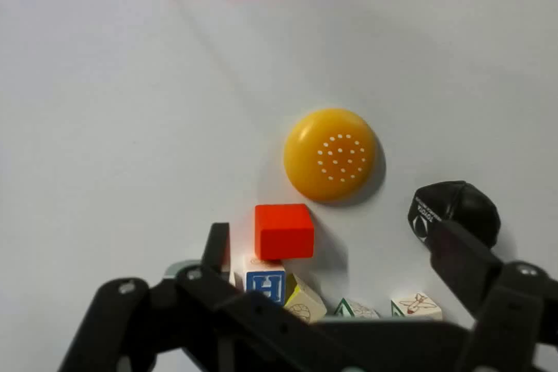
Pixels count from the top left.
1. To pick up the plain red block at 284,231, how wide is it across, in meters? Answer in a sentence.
The span of the plain red block at 284,231 from edge to edge is 0.043m.
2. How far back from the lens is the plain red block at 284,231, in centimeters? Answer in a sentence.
Along the camera's viewing axis, the plain red block at 284,231 is 27.0cm out.
